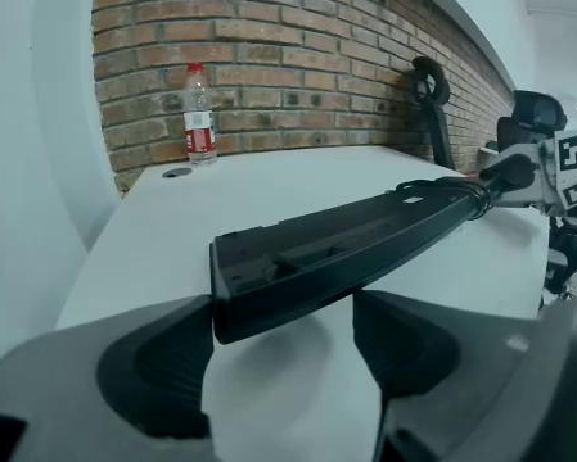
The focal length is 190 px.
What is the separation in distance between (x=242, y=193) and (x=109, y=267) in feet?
0.682

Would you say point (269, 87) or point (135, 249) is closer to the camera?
point (135, 249)

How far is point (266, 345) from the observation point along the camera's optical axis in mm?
126

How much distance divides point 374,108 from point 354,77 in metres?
0.144

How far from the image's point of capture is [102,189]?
1.105 feet

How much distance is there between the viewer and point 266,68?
39.1 cm

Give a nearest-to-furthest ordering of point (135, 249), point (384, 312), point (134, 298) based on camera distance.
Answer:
point (384, 312) < point (134, 298) < point (135, 249)

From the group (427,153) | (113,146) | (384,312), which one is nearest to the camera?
(384,312)

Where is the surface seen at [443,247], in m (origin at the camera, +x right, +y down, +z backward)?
(0.194, 0.026, -0.211)

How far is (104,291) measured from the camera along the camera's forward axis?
13.8cm

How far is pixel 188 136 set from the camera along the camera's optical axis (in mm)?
353

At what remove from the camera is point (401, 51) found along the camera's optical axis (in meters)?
0.492

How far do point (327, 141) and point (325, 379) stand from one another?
614mm

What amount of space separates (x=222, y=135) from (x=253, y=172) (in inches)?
6.86

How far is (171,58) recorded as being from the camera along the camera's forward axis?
293 millimetres

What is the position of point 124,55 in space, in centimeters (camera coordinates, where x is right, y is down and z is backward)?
(-36.8, -37.7, -24.1)

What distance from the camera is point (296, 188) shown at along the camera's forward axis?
0.323m

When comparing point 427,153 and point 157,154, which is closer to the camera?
point 157,154

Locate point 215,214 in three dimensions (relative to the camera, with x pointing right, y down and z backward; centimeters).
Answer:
(-9.7, -2.0, -24.8)

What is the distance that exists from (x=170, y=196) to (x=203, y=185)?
0.063 m

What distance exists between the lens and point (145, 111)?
33.5 centimetres

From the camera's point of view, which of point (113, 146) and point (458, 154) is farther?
point (458, 154)

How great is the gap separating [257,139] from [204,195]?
283 millimetres
